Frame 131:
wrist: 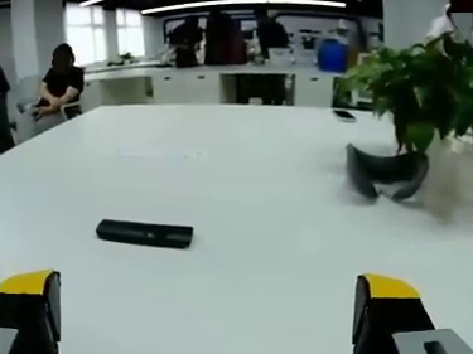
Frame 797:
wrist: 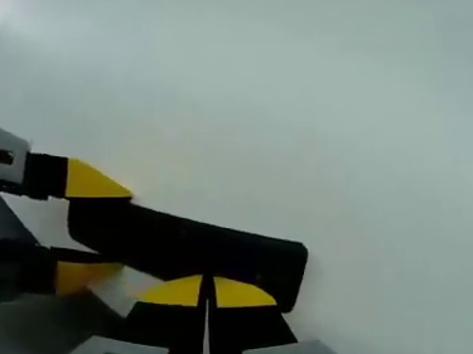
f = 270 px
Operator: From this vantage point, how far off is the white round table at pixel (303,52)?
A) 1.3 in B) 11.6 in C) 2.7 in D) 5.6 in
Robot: D) 5.6 in
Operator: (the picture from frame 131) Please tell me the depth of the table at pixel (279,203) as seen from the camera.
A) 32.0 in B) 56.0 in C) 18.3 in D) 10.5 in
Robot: C) 18.3 in
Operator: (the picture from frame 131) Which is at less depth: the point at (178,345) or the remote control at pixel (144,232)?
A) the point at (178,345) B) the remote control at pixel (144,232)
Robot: A) the point at (178,345)
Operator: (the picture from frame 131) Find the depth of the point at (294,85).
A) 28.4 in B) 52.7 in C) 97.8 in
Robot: C) 97.8 in
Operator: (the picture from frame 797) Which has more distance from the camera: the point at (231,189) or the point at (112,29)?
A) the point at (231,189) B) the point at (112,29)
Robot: B) the point at (112,29)
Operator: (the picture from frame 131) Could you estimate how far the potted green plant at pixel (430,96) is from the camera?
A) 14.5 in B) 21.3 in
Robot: A) 14.5 in
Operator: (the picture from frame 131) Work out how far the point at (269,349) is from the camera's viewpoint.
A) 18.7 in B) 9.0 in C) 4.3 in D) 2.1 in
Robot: B) 9.0 in
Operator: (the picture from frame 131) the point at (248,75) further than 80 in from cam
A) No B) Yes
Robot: B) Yes
